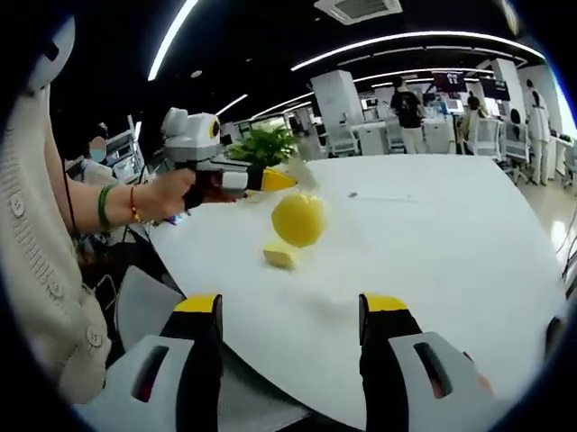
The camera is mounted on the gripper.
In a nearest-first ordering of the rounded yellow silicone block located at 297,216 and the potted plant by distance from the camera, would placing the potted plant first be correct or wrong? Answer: wrong
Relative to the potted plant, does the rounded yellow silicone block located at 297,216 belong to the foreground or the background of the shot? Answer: the foreground
